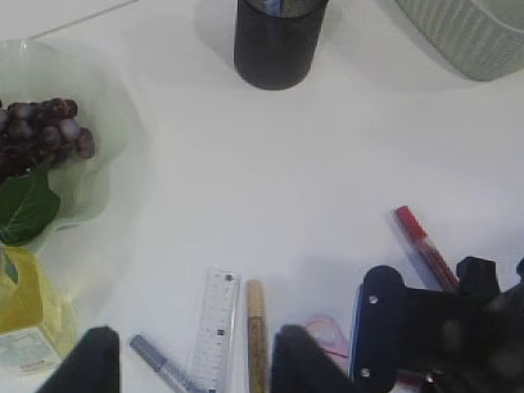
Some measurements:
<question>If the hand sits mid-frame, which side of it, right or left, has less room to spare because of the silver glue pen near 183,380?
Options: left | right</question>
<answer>left</answer>
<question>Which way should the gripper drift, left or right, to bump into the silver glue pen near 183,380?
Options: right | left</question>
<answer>left</answer>
